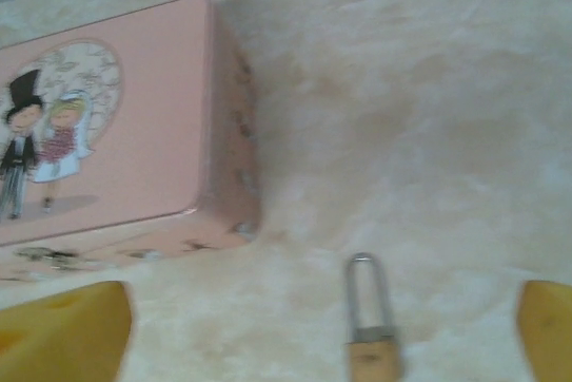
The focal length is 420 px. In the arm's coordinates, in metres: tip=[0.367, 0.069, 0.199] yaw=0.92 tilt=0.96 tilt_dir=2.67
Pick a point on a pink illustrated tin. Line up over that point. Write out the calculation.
Pink illustrated tin: pixel (101, 131)
Going straight down, the gripper lands at: (398, 342)
Offset right in the image ~ -0.178 m
Offset up in the image ~ 0.126 m
Image right, in the arm's axes = (cos(yaw), sin(yaw)) = (cos(0.92), sin(0.92)) = (0.606, 0.796)
Image up, in the arm's axes = (-sin(yaw), cos(yaw)) = (-0.796, 0.606)
Move = offset right * image right + offset up * image up = -0.178 * (0.606, 0.796) + 0.126 * (-0.796, 0.606) = (-0.208, -0.065) m
New position = tip + move = (0.367, 0.069) + (-0.208, -0.065) = (0.159, 0.004) m
Length of the move = sqrt((-0.208)**2 + (-0.065)**2) = 0.218 m
Lined up before moving (within 0.02 m)? 0.218 >= 0.02, so no
